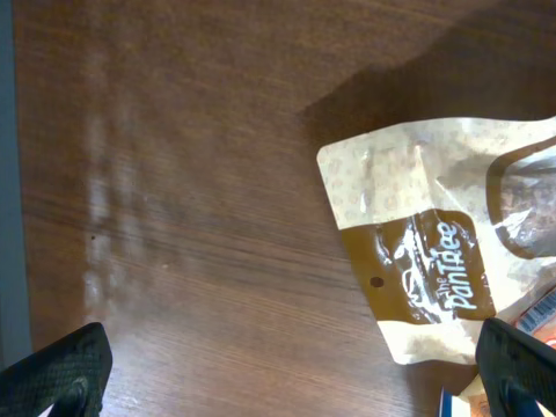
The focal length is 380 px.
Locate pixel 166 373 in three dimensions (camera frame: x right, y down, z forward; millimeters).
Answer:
(-82, 122, 281)

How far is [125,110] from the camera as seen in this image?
0.739 ft

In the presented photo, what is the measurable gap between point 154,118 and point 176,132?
0.050 feet

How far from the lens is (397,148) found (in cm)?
17.6

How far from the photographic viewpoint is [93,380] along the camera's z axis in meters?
0.089

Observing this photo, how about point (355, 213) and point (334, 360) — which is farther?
point (334, 360)

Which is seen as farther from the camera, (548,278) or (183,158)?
(183,158)

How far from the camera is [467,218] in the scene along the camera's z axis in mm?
173

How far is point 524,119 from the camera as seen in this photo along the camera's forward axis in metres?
0.186

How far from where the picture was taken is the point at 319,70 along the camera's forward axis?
198 mm

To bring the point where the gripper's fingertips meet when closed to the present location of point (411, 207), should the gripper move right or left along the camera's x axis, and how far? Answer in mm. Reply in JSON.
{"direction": "right", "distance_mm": 62}

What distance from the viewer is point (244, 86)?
8.19 inches

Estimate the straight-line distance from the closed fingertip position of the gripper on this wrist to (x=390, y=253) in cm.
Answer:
11.7

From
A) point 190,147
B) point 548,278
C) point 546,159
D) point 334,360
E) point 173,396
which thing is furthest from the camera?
point 173,396

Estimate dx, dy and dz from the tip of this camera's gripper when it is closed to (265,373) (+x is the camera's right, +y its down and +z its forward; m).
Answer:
(-0.012, 0.082, 0.169)

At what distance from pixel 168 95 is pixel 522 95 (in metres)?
0.189

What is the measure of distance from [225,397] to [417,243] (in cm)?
18.6

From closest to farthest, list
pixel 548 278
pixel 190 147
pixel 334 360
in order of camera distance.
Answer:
pixel 548 278 < pixel 190 147 < pixel 334 360

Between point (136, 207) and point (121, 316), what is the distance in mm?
86

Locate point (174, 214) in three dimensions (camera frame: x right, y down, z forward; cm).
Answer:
(-6.5, 0.4, 24.0)

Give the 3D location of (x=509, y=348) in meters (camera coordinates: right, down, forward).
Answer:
(0.051, 0.031, 0.080)

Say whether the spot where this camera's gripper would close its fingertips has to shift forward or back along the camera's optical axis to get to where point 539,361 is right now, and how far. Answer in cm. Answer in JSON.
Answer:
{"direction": "back", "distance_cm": 2.4}

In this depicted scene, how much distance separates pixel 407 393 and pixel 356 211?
141mm

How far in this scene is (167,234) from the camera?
0.245 metres

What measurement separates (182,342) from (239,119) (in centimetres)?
16.2

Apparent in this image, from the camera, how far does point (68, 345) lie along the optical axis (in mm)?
80

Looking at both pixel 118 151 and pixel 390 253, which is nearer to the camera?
pixel 390 253
